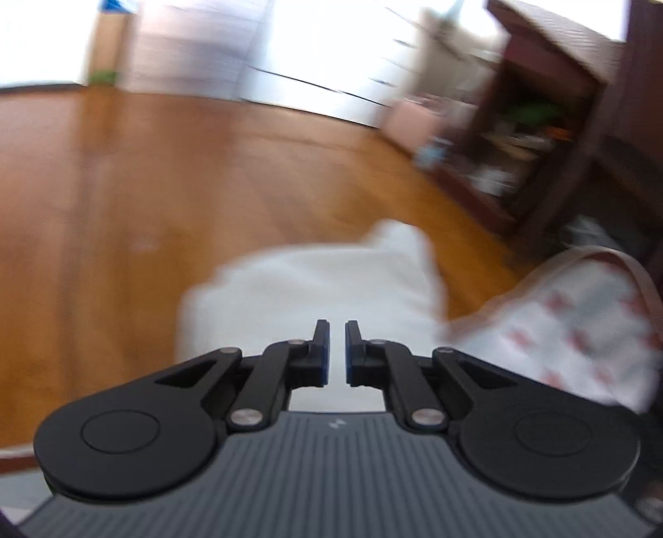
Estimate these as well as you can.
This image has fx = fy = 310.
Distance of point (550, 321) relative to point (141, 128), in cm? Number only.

104.7

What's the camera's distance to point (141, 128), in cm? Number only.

53.1

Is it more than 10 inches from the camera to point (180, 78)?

Yes

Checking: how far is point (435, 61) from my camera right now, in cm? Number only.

118.2

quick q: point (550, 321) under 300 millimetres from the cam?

No

